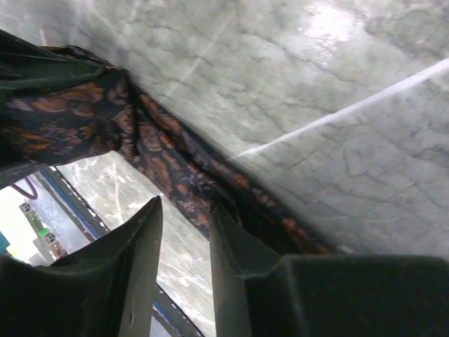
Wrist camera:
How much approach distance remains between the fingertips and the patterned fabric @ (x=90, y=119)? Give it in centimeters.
3.1 cm

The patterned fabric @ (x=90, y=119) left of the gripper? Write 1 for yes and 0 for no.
1

